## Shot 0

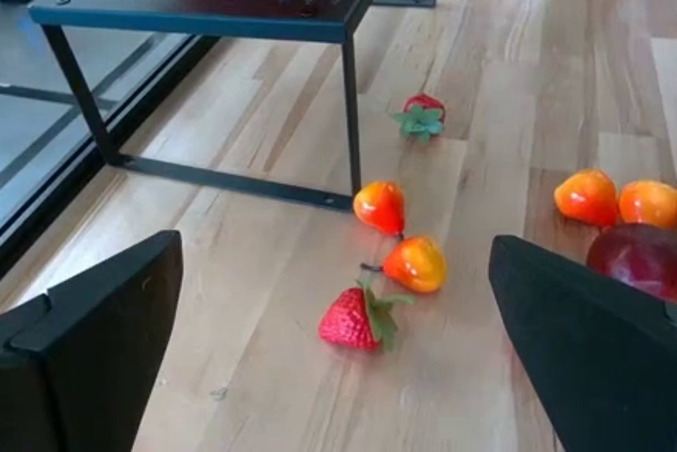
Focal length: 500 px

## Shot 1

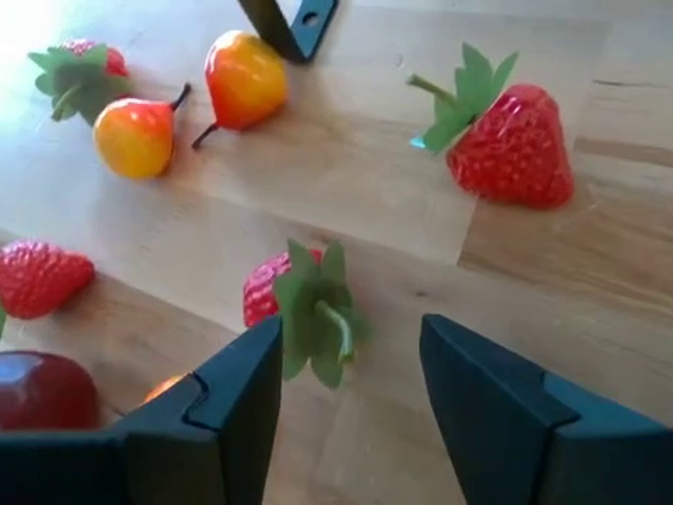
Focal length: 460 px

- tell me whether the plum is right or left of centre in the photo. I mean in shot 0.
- Right.
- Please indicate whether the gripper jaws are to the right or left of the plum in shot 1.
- Right.
